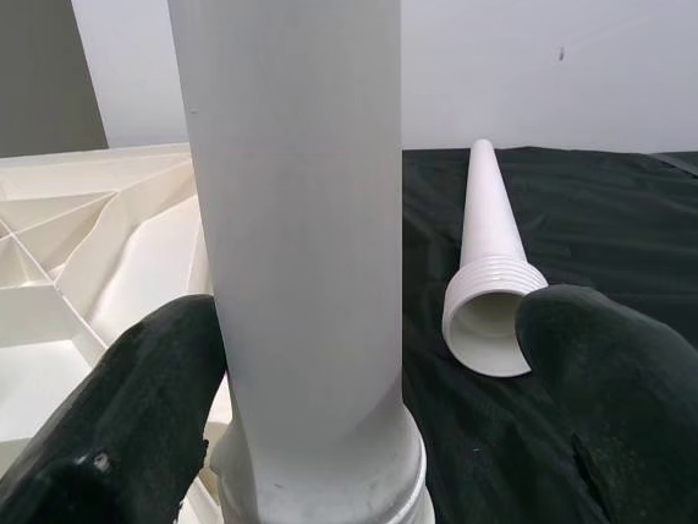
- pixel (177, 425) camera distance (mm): 68
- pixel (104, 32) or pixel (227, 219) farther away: pixel (104, 32)
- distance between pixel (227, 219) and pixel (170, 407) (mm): 29
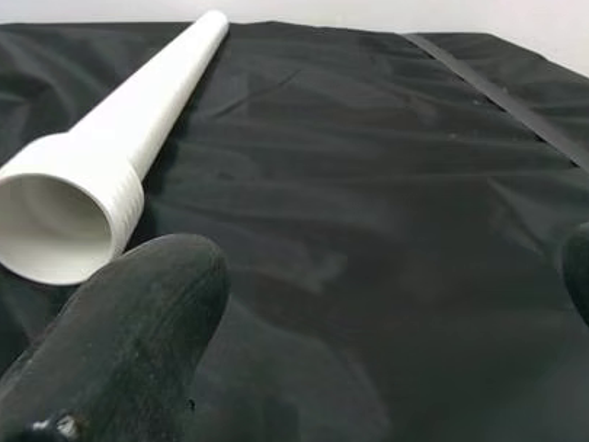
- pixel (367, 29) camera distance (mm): 583
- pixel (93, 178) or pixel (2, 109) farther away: pixel (2, 109)
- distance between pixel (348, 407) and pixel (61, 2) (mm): 512
